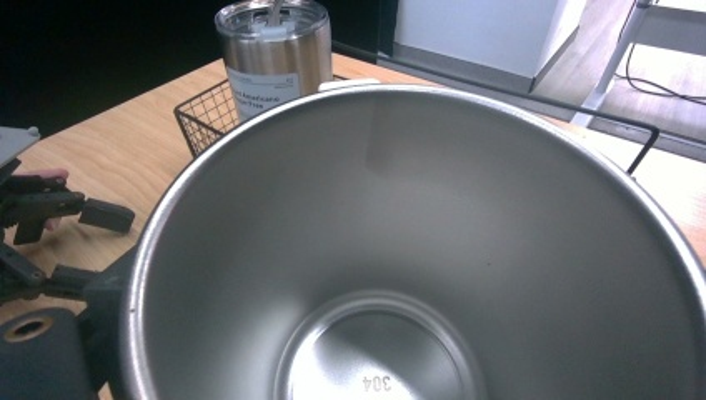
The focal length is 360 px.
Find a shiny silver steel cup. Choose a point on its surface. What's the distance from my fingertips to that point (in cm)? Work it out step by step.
Where the fingertips would meet: pixel (381, 220), depth: about 11.2 cm
Shiny silver steel cup: pixel (275, 54), depth: about 25.6 cm
Forward = object depth - fingertip depth = 25.6 - 11.2 = 14.4 cm
Right of the fingertips: about -6.3 cm
Down from the fingertips: about -11.0 cm
Straight-line distance = sqrt(forward^2 + right^2 + down^2) = sqrt(14.4^2 + (-6.3)^2 + (-11.0)^2) = 19.2 cm
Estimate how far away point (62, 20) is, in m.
0.747
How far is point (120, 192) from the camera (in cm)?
38.8
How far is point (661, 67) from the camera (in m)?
1.954
